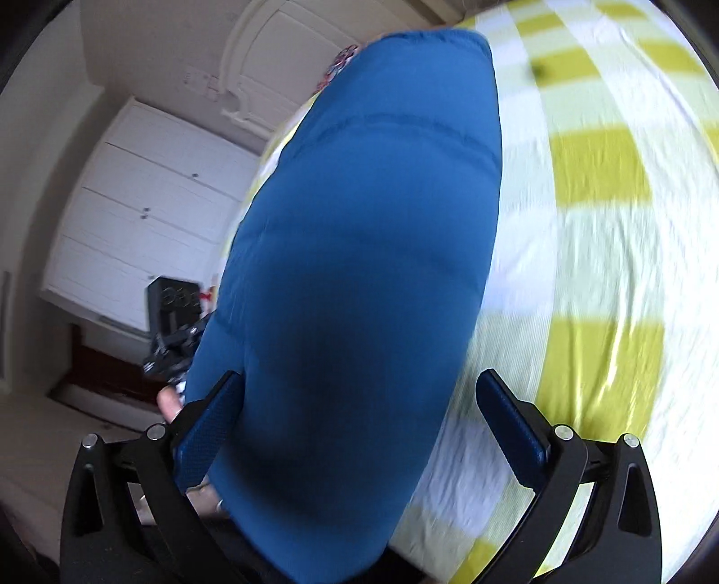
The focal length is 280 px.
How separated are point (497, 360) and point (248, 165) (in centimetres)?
249.6

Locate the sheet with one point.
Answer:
(598, 252)

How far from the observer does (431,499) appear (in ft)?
0.391

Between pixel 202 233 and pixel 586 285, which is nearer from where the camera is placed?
pixel 586 285

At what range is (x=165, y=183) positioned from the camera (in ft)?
5.597

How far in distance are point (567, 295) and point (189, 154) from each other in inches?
99.98

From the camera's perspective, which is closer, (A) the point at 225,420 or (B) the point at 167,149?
(A) the point at 225,420

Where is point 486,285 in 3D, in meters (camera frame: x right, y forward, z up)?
(0.068, 0.139, 0.008)

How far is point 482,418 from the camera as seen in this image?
0.384 feet

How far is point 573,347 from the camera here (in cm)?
9.3

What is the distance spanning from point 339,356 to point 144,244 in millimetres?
2463

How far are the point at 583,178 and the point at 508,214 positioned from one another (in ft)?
0.174

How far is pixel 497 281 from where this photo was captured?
0.440ft

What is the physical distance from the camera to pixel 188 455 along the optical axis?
6.2 cm

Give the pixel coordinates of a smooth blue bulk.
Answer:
[360, 252]

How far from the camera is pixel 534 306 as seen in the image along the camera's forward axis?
0.114 m

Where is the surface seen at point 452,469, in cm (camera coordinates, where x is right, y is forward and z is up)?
(4.7, 11.8, -8.7)

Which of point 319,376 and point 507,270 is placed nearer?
point 319,376

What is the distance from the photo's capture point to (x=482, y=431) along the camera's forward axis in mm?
114
